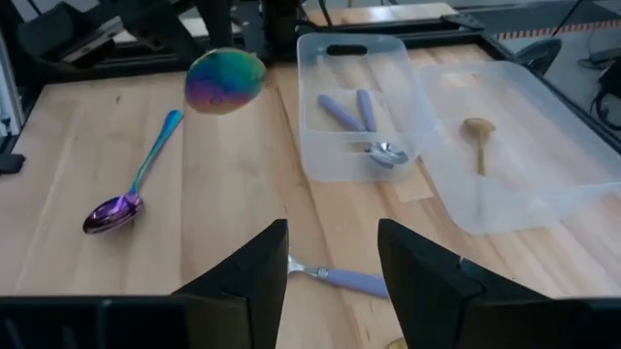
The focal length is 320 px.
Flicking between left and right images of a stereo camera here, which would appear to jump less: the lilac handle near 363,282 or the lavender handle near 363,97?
the lavender handle
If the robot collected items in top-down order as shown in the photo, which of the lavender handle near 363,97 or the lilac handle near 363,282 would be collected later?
the lilac handle
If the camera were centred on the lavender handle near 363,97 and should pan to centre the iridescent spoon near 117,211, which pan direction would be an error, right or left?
right
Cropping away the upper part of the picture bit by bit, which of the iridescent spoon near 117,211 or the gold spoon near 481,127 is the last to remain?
the iridescent spoon
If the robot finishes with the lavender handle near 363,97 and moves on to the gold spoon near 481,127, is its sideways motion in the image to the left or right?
right
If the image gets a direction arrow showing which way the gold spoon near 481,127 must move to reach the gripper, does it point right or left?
left
